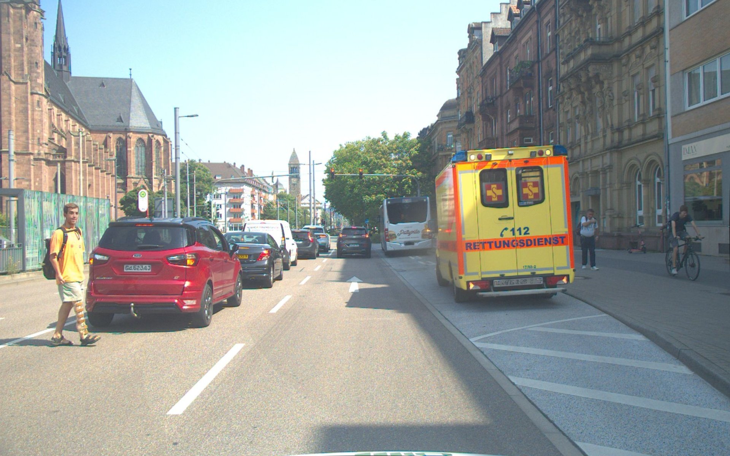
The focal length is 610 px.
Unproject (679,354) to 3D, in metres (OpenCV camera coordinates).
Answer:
(3.29, 1.32, 6.56)

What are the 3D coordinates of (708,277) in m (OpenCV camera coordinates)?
(8.29, 1.25, 15.06)

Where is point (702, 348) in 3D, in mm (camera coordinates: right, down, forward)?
(3457, 1237, 6410)

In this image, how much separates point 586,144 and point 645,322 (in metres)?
27.8

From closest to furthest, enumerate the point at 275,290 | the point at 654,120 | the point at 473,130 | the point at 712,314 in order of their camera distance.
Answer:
the point at 712,314
the point at 275,290
the point at 654,120
the point at 473,130

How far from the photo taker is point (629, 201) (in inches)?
1170

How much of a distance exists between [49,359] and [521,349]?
5.52m

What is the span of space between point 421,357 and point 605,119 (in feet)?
91.6

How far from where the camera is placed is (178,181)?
39189 millimetres

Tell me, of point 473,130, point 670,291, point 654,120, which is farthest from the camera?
point 473,130

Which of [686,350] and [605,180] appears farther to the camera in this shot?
[605,180]

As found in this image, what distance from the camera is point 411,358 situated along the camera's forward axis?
704 cm

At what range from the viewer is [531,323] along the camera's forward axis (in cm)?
929

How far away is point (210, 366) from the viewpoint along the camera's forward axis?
655 centimetres

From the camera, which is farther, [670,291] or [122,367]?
[670,291]

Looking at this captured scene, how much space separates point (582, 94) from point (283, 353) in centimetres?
3091

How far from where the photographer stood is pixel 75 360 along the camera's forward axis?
694cm

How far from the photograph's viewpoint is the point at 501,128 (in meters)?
53.5

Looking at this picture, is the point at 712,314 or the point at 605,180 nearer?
the point at 712,314

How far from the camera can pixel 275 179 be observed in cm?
4957

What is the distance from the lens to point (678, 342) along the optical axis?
668 centimetres

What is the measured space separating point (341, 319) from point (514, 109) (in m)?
42.8

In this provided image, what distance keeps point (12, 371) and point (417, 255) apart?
26.9 meters
